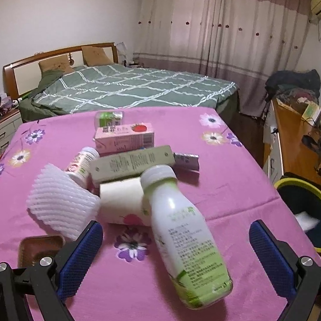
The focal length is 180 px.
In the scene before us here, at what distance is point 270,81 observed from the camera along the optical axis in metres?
1.850

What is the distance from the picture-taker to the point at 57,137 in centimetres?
41.4

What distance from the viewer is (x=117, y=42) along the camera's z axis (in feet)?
8.803

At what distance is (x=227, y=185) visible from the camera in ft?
0.995

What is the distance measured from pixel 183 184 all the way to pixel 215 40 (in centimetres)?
306.5

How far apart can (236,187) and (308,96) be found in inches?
82.13

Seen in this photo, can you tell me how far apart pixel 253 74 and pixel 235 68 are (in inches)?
12.15

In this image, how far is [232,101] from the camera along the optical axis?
1723mm

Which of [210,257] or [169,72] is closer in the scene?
[210,257]

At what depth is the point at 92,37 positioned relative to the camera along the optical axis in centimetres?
222.1

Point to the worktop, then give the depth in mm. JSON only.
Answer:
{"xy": [234, 186], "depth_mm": 302}

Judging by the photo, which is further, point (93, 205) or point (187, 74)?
point (187, 74)

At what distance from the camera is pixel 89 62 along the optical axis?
2.198 meters

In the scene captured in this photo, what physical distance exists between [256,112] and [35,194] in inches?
121.50

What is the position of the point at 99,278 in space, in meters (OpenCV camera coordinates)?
(-0.075, 0.135, 0.169)

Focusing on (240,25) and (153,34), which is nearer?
(240,25)

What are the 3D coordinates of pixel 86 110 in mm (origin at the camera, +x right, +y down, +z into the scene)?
(-470, -321, 1056)

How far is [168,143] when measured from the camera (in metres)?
0.406
